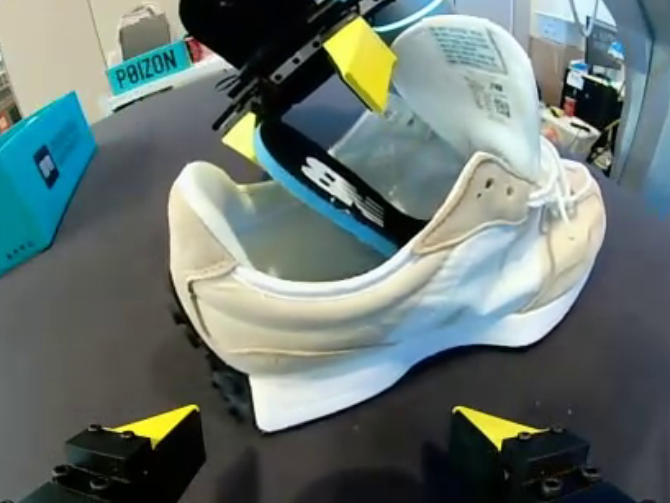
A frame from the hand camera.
depth of the point at column 515, row 405
Measure in centimetres. 15.4
depth of the point at column 431, row 323
Measure in centimetres. 13.5
depth of the point at column 474, row 45
Measure in centimetres. 11.2
depth of the point at column 233, row 333
Measure in centimetres. 11.9
depth of the point at column 393, row 313
Measure in centimetres. 12.3
